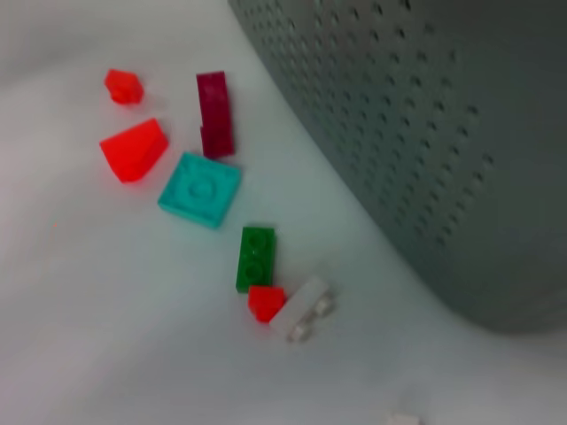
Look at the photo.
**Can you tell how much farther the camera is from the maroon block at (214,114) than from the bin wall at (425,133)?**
The distance from the camera to the maroon block at (214,114) exceeds that to the bin wall at (425,133) by 12.3cm.

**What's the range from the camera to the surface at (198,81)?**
Measured from the camera, the surface at (198,81) is 29.3cm away.

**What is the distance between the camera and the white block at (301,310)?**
The z-distance from the camera to the white block at (301,310) is 23.8cm.

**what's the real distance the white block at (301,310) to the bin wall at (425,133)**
The straight-line distance between the white block at (301,310) and the bin wall at (425,133) is 10.7cm.

